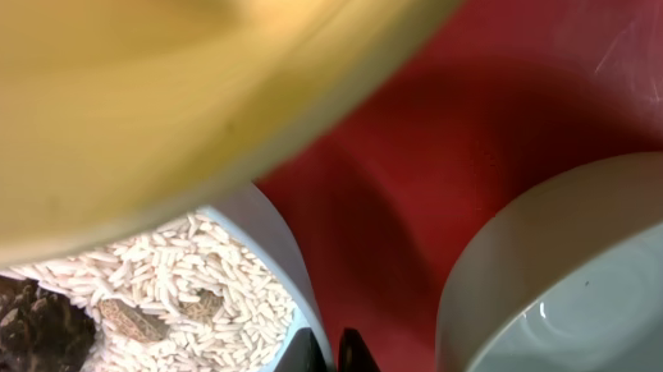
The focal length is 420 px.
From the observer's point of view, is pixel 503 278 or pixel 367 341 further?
pixel 367 341

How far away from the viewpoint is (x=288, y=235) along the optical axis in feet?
0.37

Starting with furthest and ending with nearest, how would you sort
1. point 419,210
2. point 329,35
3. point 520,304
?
point 419,210 → point 329,35 → point 520,304

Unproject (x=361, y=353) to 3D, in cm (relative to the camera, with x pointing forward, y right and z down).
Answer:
(7.7, 0.6, 3.2)

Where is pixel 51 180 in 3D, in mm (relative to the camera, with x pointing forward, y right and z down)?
(101, -68, -1)

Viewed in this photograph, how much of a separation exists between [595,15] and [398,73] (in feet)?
0.15

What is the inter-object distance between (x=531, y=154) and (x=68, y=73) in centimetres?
11.6

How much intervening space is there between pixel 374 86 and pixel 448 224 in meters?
0.04

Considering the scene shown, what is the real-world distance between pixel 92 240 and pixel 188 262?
0.03 m

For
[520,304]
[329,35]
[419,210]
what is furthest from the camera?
[419,210]

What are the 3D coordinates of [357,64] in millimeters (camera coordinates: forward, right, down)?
(98, 6, -28)

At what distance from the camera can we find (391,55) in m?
0.10

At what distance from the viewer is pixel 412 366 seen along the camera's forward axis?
0.14 m

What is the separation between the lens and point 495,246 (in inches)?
3.70

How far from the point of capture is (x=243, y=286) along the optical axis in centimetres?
11.7

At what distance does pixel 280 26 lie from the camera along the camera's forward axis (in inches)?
3.65

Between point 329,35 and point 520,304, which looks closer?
point 520,304

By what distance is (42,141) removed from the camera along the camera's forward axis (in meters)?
0.10

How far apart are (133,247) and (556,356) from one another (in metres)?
0.14

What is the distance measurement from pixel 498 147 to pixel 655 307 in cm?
7.6

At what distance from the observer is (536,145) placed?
4.27 inches

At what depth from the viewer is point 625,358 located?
0.439 feet

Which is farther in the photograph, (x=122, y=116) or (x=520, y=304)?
(x=122, y=116)
